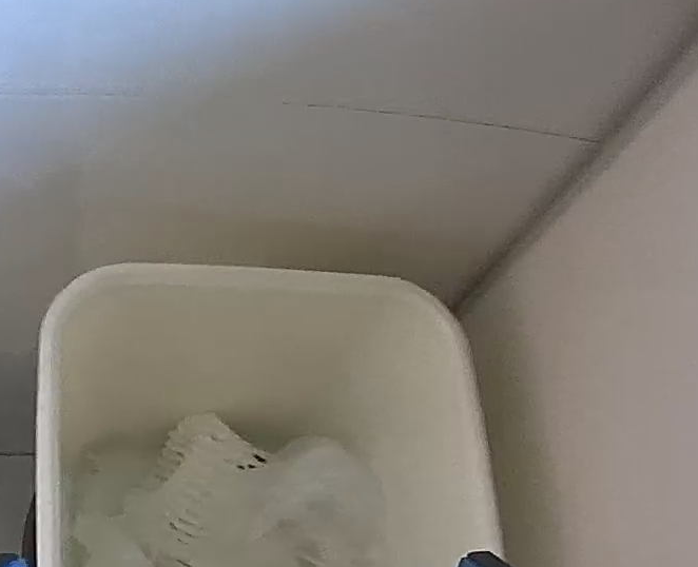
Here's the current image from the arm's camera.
estimated depth of the surface at x=22, y=296:
42.5 cm.
closer to camera (the surface at x=133, y=334 vs the surface at x=347, y=153):
The surface at x=347, y=153.
more distant: the surface at x=268, y=182 or the surface at x=3, y=321:
The surface at x=3, y=321.
